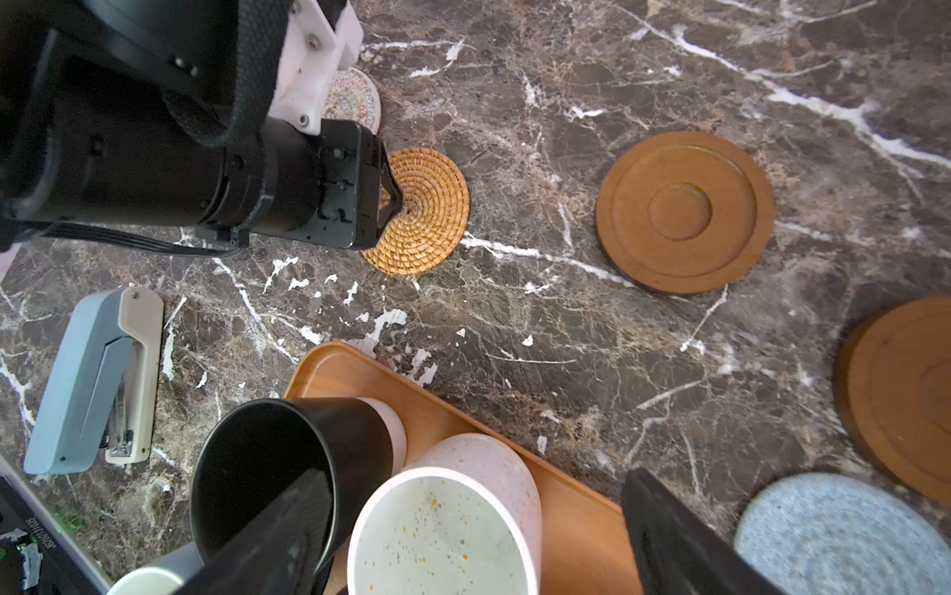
(1) How much approach distance remains between the fingertips and the pale blue stapler at pixel (98, 381)? (Unit: m) A rough figure will do. Return JSON.
Solution: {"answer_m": 0.17}
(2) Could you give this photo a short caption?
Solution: Robot arm over a marble-patterned tabletop
(3) In which direction and by how much should the end effector translate sideways to align with the pale blue stapler at pixel (98, 381)? (Unit: m) A rough figure will do. Return JSON. Count left as positive.
Solution: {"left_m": 0.32}
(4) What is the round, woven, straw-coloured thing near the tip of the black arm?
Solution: A woven coaster
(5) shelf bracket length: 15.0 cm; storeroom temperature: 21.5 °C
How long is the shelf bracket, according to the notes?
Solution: 15.0 cm
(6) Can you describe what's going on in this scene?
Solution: A black robot arm with a gripper reaches over a dark, marble-patterned surface with white veins. Several round coasters, a stapler and a tray holding mugs or cups are spread around it. The dark fingers of another gripper show at the bottom edge.
